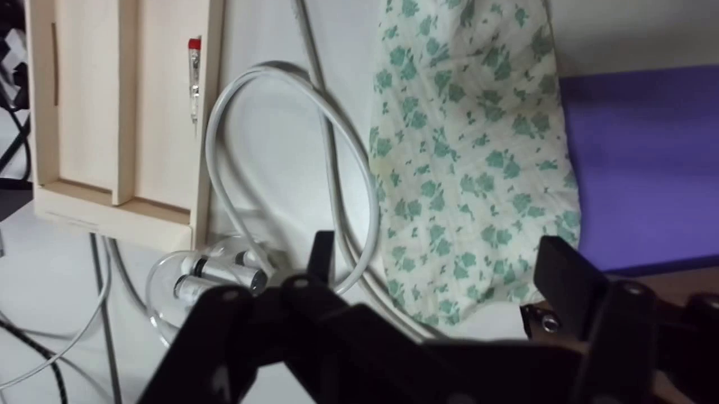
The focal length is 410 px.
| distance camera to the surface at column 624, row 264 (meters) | 0.32 |
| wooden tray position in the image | column 126, row 100 |
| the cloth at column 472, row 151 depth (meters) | 0.33 |
